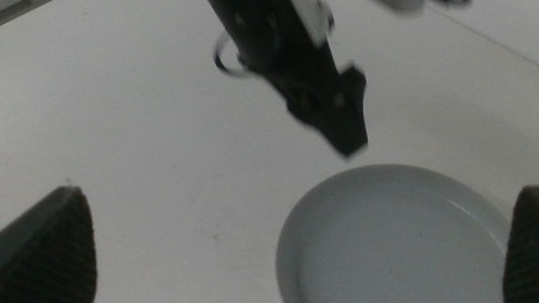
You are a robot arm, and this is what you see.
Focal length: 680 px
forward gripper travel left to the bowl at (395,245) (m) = 0.347
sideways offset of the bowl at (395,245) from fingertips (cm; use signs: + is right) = 9.2
